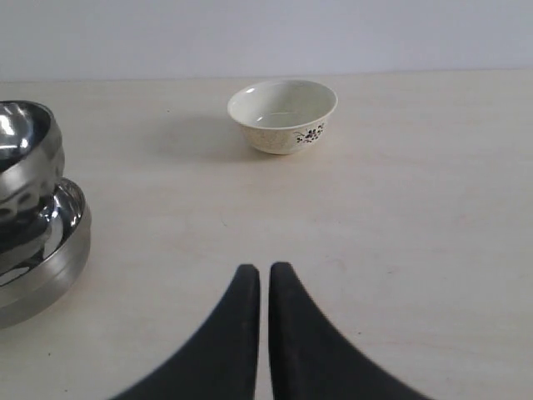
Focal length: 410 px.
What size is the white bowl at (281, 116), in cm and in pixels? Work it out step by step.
Actual size ≈ 11.0 cm
Edge pixels: (231, 117), (328, 117)
Size in pixels = 328 − 231 = 97 px
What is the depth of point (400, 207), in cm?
39.2
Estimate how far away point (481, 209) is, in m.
0.38
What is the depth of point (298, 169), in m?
0.46
